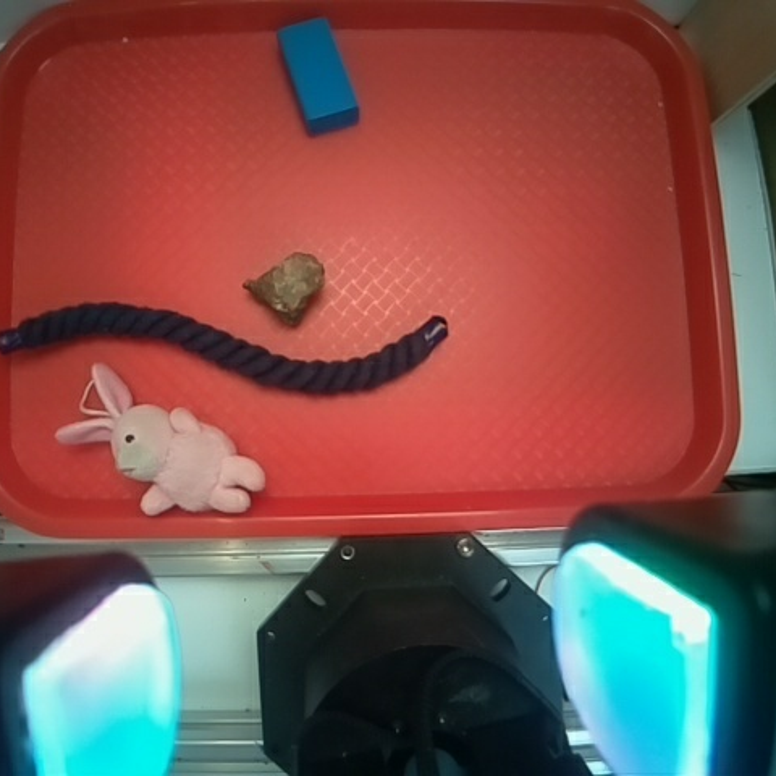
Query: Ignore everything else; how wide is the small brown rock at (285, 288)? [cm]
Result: 3.6 cm
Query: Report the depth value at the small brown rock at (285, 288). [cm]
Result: 27.2 cm
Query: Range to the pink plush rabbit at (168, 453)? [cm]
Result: 26.5 cm
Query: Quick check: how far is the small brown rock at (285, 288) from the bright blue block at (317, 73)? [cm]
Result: 13.0 cm
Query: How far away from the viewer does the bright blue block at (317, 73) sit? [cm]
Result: 29.4 cm
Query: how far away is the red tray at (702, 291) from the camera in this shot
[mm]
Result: 290 mm
